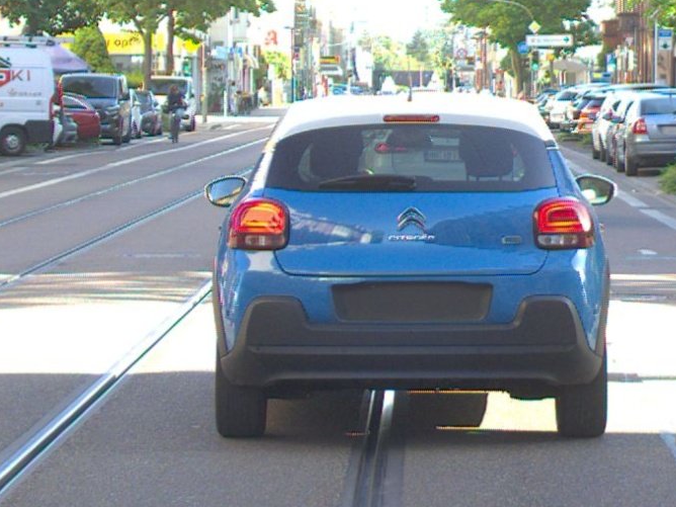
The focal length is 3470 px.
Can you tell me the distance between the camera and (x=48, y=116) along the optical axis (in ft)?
254

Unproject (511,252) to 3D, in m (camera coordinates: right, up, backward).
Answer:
(0.71, 0.00, -14.18)

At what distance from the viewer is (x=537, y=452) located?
1464 cm

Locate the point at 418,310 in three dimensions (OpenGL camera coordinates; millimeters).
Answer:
(325, -228, -14064)

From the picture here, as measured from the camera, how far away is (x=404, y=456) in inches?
582

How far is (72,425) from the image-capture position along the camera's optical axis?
15.7 meters

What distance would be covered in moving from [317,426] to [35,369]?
336 cm

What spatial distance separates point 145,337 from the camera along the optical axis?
20967mm

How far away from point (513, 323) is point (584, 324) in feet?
1.00

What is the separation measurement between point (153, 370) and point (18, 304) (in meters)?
5.33

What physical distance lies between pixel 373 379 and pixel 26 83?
63.4m

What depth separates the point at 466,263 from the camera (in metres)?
14.2

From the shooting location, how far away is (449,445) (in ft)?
48.4

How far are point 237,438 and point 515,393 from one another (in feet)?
4.09

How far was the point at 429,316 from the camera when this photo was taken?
13948mm

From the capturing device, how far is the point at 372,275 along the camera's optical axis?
14.1 metres

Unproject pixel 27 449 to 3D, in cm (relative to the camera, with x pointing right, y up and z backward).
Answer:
(-131, -82, -1471)

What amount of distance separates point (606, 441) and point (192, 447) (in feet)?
5.71
